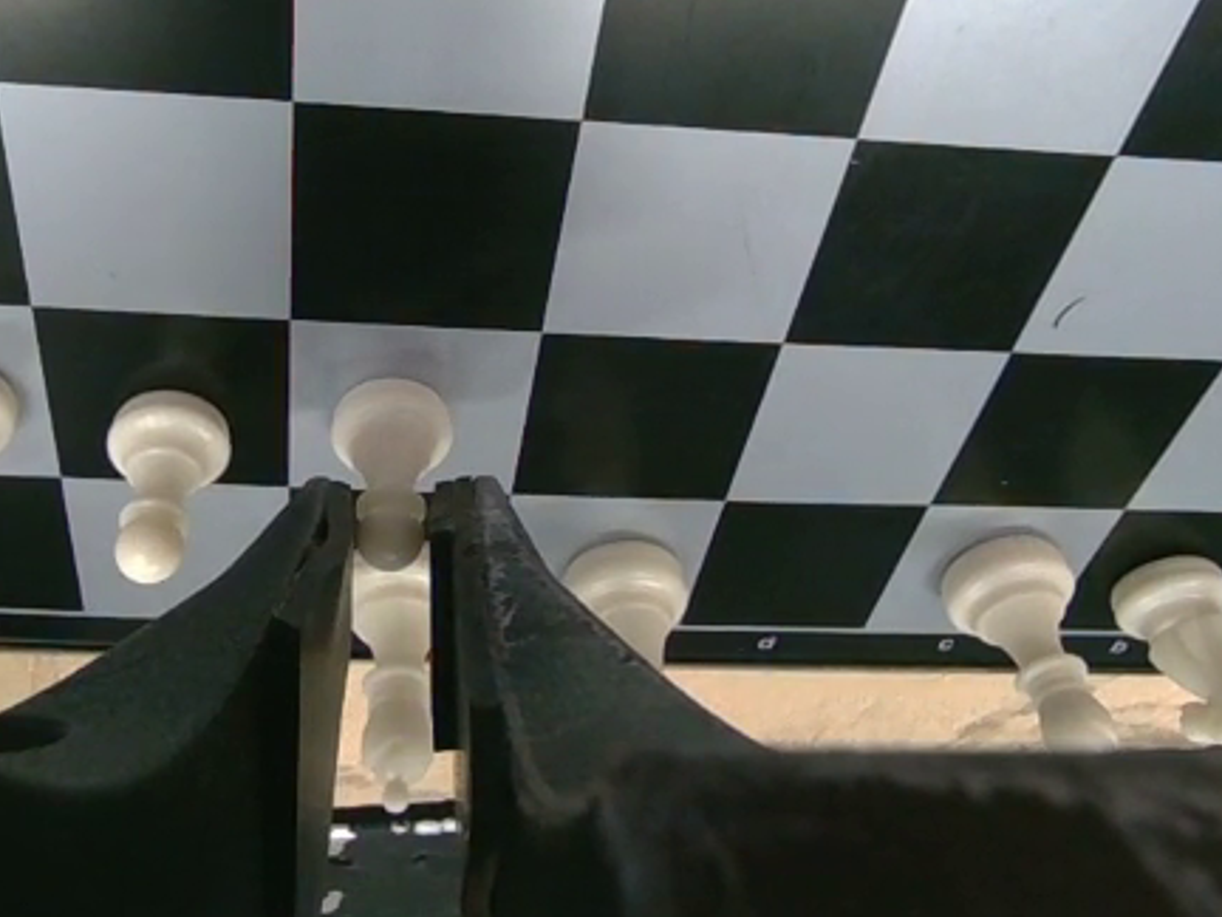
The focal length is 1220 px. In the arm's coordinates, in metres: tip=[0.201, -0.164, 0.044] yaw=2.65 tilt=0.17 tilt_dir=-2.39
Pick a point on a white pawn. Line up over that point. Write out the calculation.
White pawn: pixel (394, 434)
Going straight down, the gripper lands at: (408, 441)
Error right in the picture ~ -0.001 m
Error up in the picture ~ 0.000 m
Picture right, in the arm's axes = (cos(yaw), sin(yaw)) = (cos(2.65), sin(2.65)) = (-0.882, 0.472)
Picture up, in the arm's axes = (-sin(yaw), cos(yaw)) = (-0.472, -0.882)
Move = error right * picture right + error up * picture up = -0.001 * (-0.882, 0.472) + 0.000 * (-0.472, -0.882) = (0.001, 0.000) m
Goal = tip + move = (0.201, -0.164) + (0.001, 0.000) = (0.202, -0.164) m
Length of the move = sqrt(0.001**2 + 0.000**2) = 0.001 m
Lined up before moving (within 0.02 m)? 0.001 < 0.02, so yes
